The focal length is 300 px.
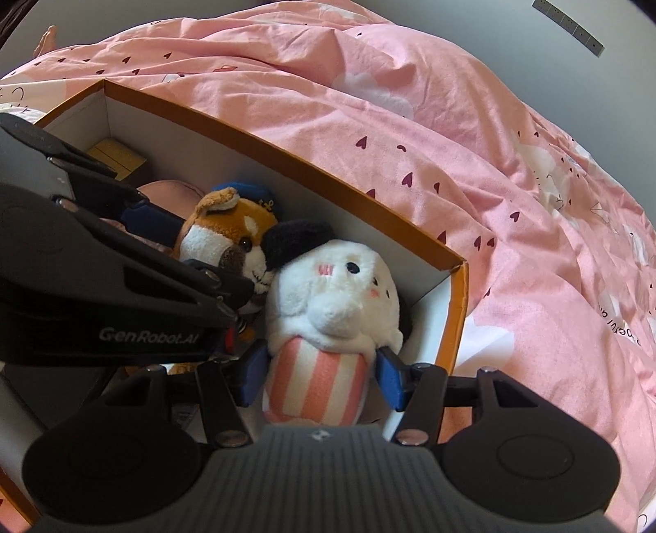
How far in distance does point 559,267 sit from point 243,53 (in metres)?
0.530

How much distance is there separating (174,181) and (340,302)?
0.160 m

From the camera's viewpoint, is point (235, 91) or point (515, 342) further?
point (235, 91)

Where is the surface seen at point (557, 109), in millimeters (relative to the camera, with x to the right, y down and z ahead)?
(1315, -932, 1138)

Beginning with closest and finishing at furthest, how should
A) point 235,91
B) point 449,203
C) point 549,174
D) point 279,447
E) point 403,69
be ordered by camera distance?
point 279,447
point 449,203
point 235,91
point 403,69
point 549,174

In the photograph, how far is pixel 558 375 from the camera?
160 mm

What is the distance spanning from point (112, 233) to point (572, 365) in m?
0.268

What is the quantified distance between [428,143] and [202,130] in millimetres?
293

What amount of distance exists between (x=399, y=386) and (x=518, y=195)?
0.323 metres

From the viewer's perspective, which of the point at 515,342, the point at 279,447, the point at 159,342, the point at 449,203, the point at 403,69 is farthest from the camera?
the point at 403,69

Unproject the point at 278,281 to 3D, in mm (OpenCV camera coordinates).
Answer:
(-22, 2, 158)

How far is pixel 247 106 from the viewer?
29.1 centimetres

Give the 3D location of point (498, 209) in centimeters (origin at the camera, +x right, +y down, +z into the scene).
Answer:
(20.0, -7.6, 30.3)

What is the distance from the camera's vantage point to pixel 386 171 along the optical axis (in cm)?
27.0

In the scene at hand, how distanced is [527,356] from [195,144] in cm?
26.9

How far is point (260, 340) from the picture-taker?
13.0 centimetres

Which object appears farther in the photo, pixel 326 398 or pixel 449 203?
pixel 449 203

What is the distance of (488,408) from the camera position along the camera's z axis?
0.064m

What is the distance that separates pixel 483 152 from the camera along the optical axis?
0.369 meters

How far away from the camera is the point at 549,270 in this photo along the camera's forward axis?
0.799ft

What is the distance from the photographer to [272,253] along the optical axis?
166 mm

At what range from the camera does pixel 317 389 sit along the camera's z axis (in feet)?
0.384

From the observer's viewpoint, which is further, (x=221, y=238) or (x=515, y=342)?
(x=515, y=342)
